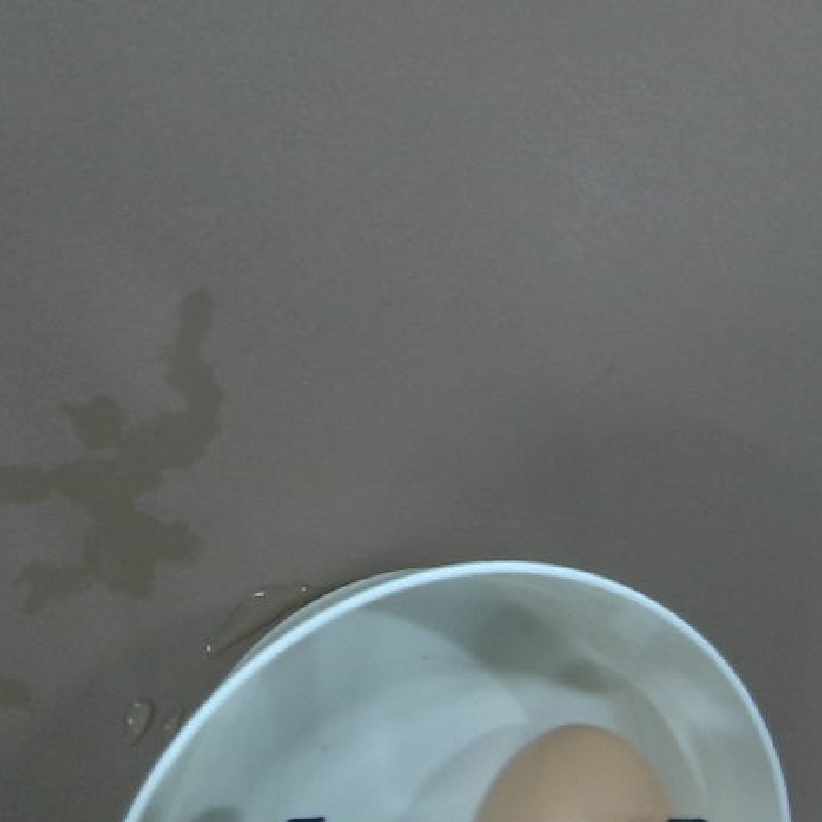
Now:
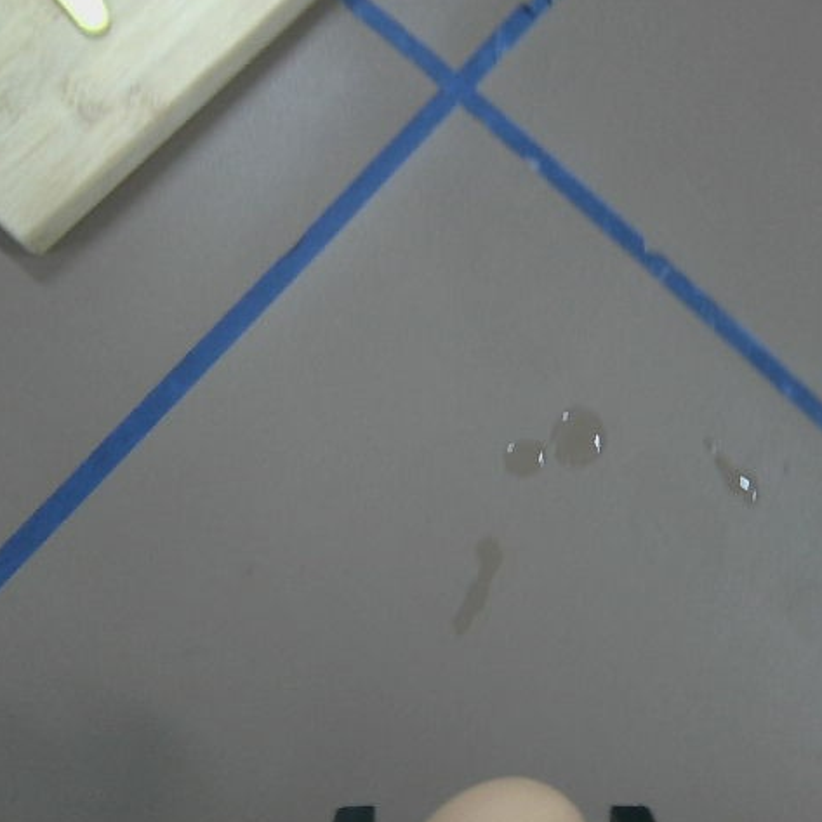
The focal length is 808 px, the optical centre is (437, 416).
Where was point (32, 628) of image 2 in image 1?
out of view
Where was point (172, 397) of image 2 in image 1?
out of view
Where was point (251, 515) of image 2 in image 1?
out of view
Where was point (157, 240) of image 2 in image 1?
out of view
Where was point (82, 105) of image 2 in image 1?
out of view
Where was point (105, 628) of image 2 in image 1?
out of view
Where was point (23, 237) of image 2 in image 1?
out of view
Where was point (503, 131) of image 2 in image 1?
out of view
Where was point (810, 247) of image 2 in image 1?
out of view
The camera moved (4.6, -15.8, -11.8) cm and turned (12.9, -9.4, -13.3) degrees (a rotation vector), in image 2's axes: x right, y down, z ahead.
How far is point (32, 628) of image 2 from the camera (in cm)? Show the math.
Match in image 1: out of view, so can't triangulate
Depth ≈ 28.8 cm
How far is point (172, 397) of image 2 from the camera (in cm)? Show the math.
Match in image 1: out of view, so can't triangulate
Depth ≈ 30.4 cm
